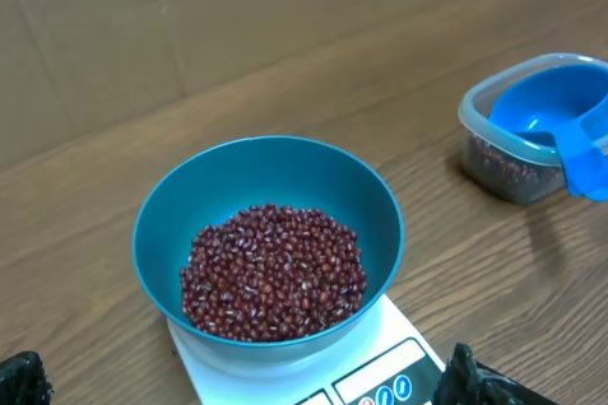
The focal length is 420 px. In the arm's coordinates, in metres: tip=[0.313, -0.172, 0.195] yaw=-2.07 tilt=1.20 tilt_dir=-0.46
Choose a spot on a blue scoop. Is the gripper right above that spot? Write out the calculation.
Blue scoop: pixel (553, 107)
Going straight down, the gripper lands: below the image
Gap right in the image ≈ 0.270 m
Gap up in the image ≈ 0.305 m
Image right, in the arm's axes = (cos(yaw), sin(yaw)) = (cos(-2.07), sin(-2.07)) = (-0.479, -0.878)
Image up, in the arm's axes = (-sin(yaw), cos(yaw)) = (0.878, -0.479)
Move = gap right × image right + gap up × image up = 0.270 × (-0.479, -0.878) + 0.305 × (0.878, -0.479) = (0.138, -0.383) m
Target = tip + move = (0.313, -0.172) + (0.138, -0.383) = (0.451, -0.555) m
Distance to move = √(0.138² + (-0.383)²) = 0.407 m
Lined up (within 0.02 m)? 0.407 ≥ 0.02, so no
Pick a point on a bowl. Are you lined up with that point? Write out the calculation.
Bowl: pixel (279, 170)
Going straight down, the gripper lands: below the image
Gap right in the image ≈ 0.012 m
Gap up in the image ≈ 0.215 m
Image right, in the arm's axes = (cos(yaw), sin(yaw)) = (cos(-2.07), sin(-2.07)) = (-0.479, -0.878)
Image up, in the arm's axes = (-sin(yaw), cos(yaw)) = (0.878, -0.479)
Move = gap right × image right + gap up × image up = 0.012 × (-0.479, -0.878) + 0.215 × (0.878, -0.479) = (0.183, -0.114) m
Target = tip + move = (0.313, -0.172) + (0.183, -0.114) = (0.496, -0.286) m
Distance to move = √(0.183² + (-0.114)²) = 0.216 m
Lined up (within 0.02 m)? 0.216 ≥ 0.02, so no
